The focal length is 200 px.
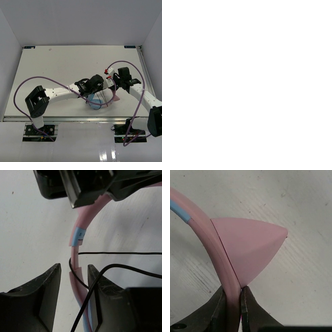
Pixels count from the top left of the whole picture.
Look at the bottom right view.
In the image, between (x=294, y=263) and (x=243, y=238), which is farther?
(x=294, y=263)

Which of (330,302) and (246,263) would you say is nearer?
(246,263)

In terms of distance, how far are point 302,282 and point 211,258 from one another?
140mm

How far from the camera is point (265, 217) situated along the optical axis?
215 millimetres

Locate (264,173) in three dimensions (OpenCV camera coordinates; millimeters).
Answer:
(14, -79, 212)

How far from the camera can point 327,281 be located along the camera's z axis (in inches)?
8.82

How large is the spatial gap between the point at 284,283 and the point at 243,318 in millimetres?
143

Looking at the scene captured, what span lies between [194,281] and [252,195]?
0.368ft

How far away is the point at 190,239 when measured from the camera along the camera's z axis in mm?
214

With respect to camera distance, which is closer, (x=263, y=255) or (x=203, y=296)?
(x=263, y=255)

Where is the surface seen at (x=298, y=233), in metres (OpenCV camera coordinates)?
(0.051, -0.018, 0.218)

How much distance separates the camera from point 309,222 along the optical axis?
218 mm

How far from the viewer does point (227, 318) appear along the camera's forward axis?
0.395ft

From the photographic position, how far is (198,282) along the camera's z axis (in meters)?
0.218

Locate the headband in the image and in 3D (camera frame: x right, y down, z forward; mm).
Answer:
(203, 230), at (-26, -11, 107)

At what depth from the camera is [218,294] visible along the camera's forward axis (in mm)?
122

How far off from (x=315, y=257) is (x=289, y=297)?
5.4 cm

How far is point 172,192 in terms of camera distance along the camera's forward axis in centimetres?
10.8
